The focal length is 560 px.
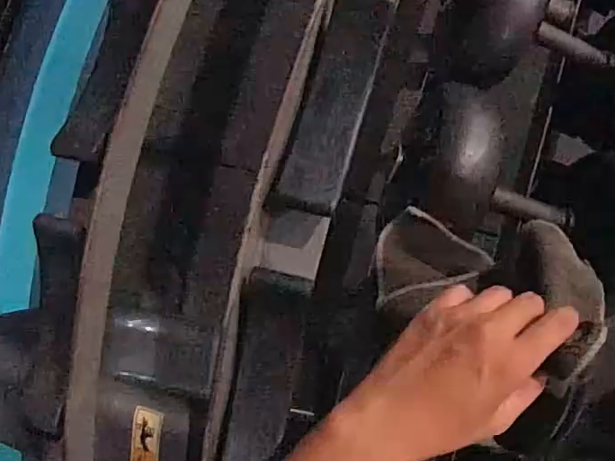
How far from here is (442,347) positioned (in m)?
0.32

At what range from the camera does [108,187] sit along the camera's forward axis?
14.67 inches

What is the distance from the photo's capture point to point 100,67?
0.40 metres

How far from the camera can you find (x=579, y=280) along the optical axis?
371 millimetres

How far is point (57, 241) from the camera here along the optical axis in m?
0.38

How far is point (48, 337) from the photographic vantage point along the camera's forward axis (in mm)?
383

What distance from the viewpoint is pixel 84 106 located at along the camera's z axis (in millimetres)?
392

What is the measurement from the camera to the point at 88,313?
38.6 cm

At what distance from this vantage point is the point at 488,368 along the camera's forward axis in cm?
30.0

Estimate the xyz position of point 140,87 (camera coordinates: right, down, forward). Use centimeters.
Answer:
(-12.1, -10.1, 37.2)
